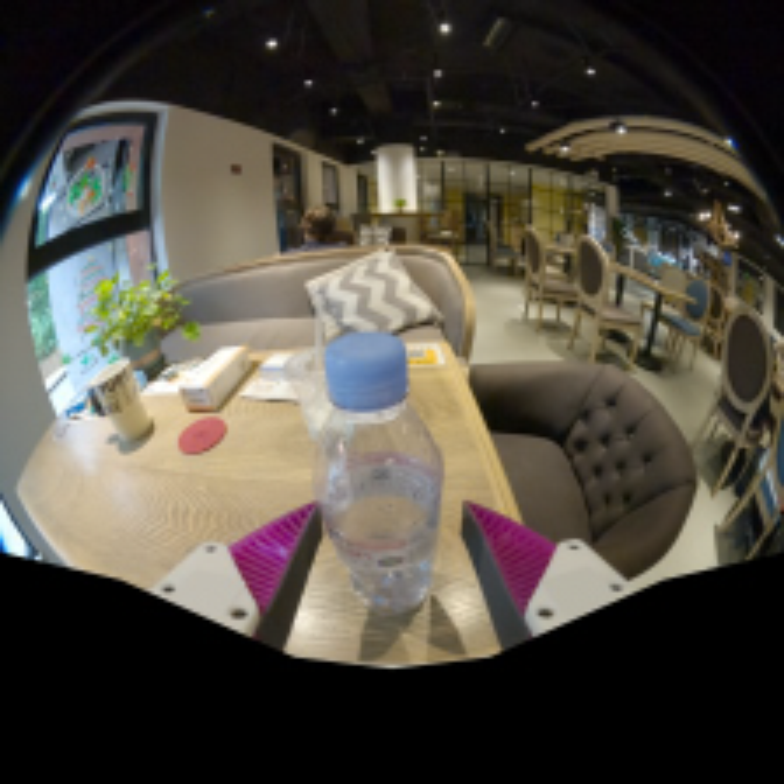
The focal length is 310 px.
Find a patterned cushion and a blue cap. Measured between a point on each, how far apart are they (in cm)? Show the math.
Patterned cushion: pixel (379, 292), depth ≈ 123.7 cm
Blue cap: pixel (369, 369), depth ≈ 10.0 cm
Gap in the image plane ≈ 40.7 cm
Depth gap = 123.7 - 10.0 = 113.7 cm
Total distance = √(gap in the image plane² + depth gap²) = √(40.7² + 113.7²) = 120.8 cm
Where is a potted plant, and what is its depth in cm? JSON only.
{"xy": [141, 323], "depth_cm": 54.7}
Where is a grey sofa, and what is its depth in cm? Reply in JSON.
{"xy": [299, 295], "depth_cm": 149.6}
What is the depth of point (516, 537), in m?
0.11
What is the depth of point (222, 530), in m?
0.27
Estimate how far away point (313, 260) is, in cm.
144.9
